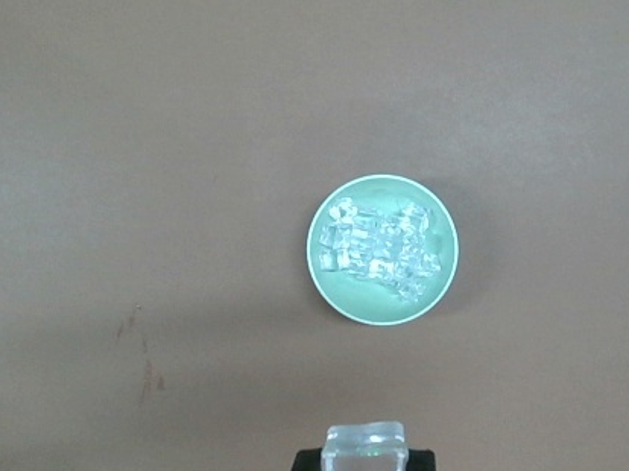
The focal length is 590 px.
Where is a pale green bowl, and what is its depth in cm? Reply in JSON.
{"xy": [366, 303], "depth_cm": 55.1}
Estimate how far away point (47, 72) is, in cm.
55.3
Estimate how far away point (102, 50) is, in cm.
55.1
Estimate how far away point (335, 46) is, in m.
0.553
